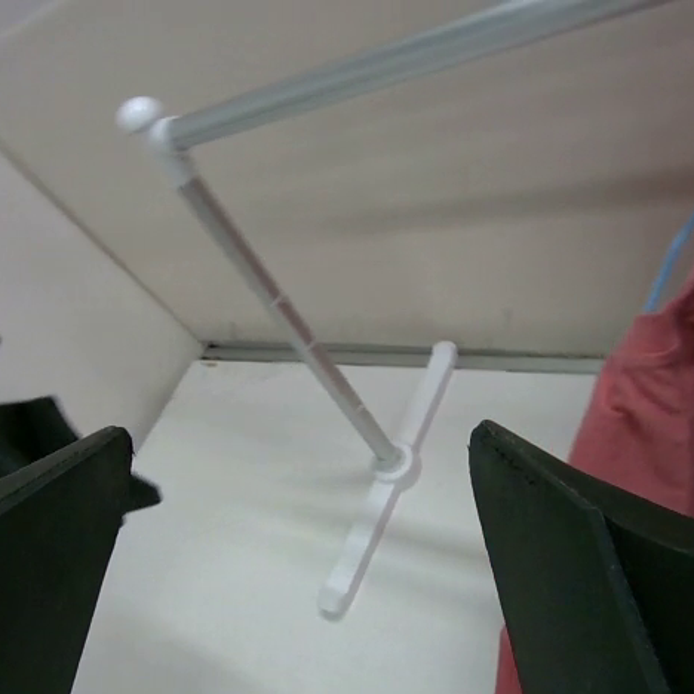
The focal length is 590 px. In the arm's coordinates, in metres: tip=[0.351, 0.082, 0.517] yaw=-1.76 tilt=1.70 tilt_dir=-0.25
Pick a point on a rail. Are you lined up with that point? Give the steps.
Rail: at (390, 60)
Spot straight below the gripper: below the image
Error right in the image ≈ 0.050 m
Error up in the image ≈ 0.222 m
Image right, in the arm's axes = (cos(yaw), sin(yaw)) = (cos(-1.76), sin(-1.76)) = (-0.188, -0.982)
Image up, in the arm's axes = (-sin(yaw), cos(yaw)) = (0.982, -0.188)
Move = error right × image right + error up × image up = 0.050 × (-0.188, -0.982) + 0.222 × (0.982, -0.188) = (0.209, -0.091) m
Target = tip + move = (0.351, 0.082) + (0.209, -0.091) = (0.560, -0.009) m
Distance to move = √(0.209² + (-0.091)²) = 0.228 m
Lined up (within 0.02 m)? 0.228 ≥ 0.02, so no
